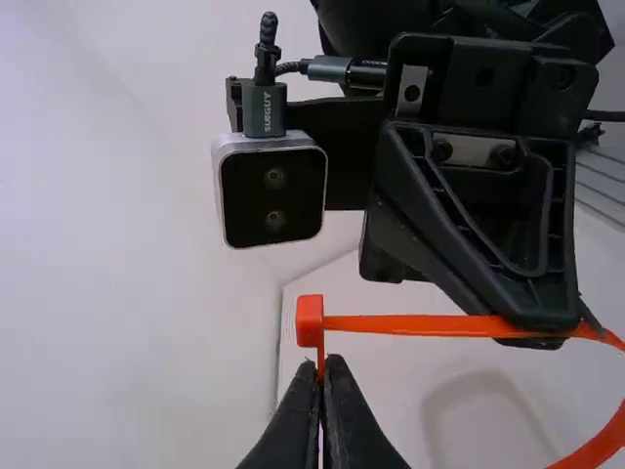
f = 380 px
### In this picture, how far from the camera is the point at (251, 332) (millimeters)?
The depth is 802 mm.

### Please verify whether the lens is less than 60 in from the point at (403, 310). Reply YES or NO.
YES

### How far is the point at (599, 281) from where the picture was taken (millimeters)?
569 mm or so.

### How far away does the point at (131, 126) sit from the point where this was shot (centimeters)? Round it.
Roughly 77 cm from the viewpoint.

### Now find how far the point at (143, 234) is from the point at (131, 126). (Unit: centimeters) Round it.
About 27 cm, straight-line.

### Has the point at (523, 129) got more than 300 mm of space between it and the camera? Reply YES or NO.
NO

